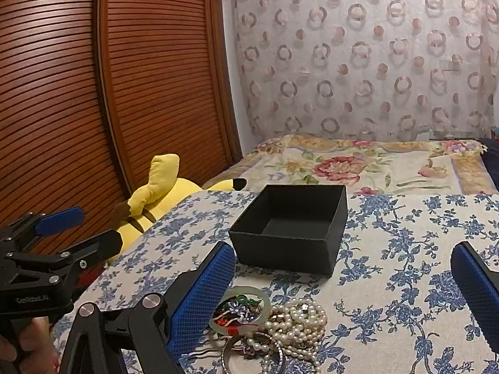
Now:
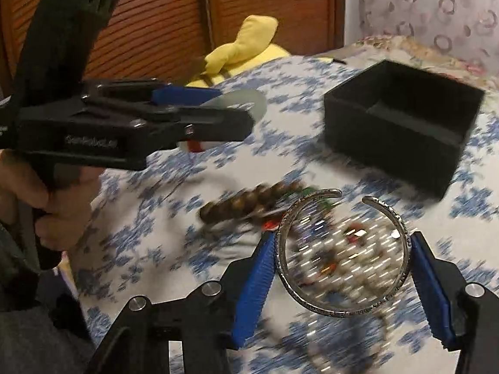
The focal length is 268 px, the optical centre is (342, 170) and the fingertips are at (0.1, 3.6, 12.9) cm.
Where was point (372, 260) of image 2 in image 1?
[291, 328]
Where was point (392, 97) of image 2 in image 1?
[280, 211]
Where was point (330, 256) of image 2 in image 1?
[265, 333]
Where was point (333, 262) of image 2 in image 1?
[268, 336]
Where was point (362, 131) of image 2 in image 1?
[260, 250]
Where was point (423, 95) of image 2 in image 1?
[301, 205]
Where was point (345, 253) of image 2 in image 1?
[274, 329]
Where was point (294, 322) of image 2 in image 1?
out of view
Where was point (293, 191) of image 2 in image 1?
[230, 300]
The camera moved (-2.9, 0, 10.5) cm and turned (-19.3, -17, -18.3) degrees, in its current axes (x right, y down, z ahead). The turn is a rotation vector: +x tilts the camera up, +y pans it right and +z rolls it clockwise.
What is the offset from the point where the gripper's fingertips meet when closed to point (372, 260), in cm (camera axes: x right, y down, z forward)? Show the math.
In image 1: (291, 328)
Lens distortion: too large to triangulate
Depth by eye ≈ 12.6 cm
Right of the camera ≈ 1.5 cm
Down from the camera ≈ 4.4 cm
From the fingertips = (right, down, depth) − fingertips = (1.5, 4.4, 12.6) − (0.1, 3.6, 12.9) = (1.4, 0.8, -0.3) cm
Between the fingers? yes
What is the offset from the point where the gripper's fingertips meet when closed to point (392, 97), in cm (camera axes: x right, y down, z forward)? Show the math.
In image 1: (280, 211)
Lens distortion: too large to triangulate
Depth by eye ≈ 32.3 cm
Right of the camera ≈ 6.2 cm
Down from the camera ≈ -9.2 cm
From the fingertips = (right, down, depth) − fingertips = (6.2, -9.2, 32.3) − (0.1, 3.6, 12.9) = (6.1, -12.8, 19.4) cm
Between the fingers? no
